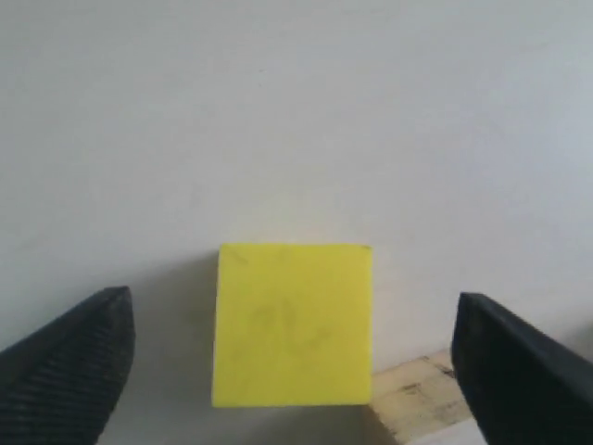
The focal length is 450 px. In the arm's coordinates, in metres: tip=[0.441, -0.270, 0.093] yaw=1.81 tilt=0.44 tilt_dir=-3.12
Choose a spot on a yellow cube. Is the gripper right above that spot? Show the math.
Yellow cube: at (293, 342)
Spot straight below the gripper: (284, 295)
Offset right in the image ≈ 0.003 m
Offset up in the image ≈ -0.017 m
Image right, in the arm's axes = (cos(yaw), sin(yaw)) = (cos(1.81), sin(1.81)) = (-0.237, 0.972)
Image up, in the arm's axes = (-sin(yaw), cos(yaw)) = (-0.972, -0.237)
Move = offset right * image right + offset up * image up = 0.003 * (-0.237, 0.972) + (-0.017) * (-0.972, -0.237) = (0.016, 0.007) m
Target = tip + move = (0.441, -0.270) + (0.016, 0.007) = (0.457, -0.263) m
Length of the move = sqrt(0.016^2 + 0.007^2) = 0.017 m
Lined up (within 0.02 m)? 0.017 < 0.02, so yes
